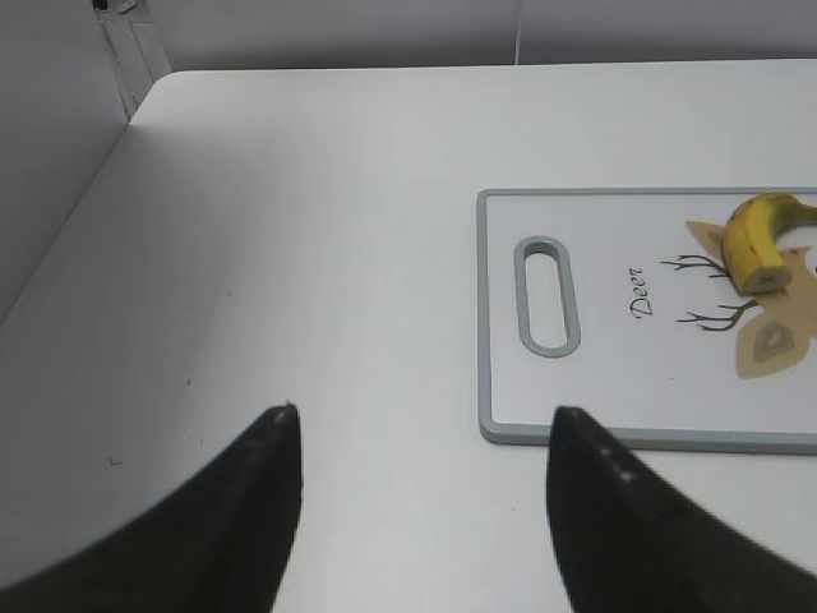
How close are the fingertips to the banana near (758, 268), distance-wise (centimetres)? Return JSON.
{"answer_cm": 37.5}
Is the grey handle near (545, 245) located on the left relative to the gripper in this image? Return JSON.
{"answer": false}
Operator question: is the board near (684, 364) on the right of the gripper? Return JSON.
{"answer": true}
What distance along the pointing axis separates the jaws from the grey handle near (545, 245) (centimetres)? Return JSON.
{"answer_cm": 35.9}
